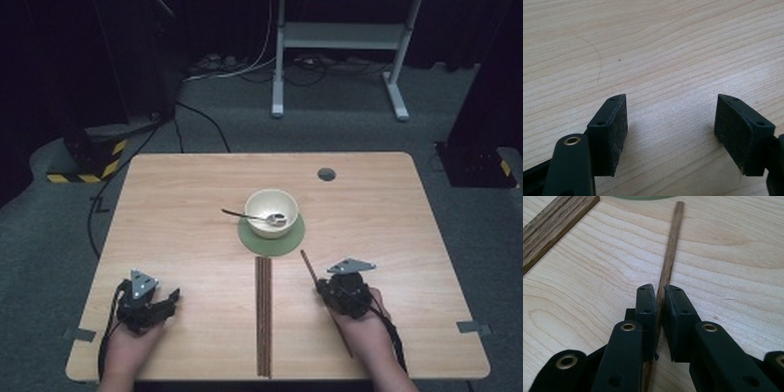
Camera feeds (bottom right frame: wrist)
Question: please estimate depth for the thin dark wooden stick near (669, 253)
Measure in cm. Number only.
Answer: 13.3

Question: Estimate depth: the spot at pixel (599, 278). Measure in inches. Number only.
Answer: 5.0

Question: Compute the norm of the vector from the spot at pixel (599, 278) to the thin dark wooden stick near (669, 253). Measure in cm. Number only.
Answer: 5.5

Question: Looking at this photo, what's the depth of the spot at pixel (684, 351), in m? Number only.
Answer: 0.081

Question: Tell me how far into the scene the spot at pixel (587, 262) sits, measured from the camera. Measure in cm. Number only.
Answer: 13.2

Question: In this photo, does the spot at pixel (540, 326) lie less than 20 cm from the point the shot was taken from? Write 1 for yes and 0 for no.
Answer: 1

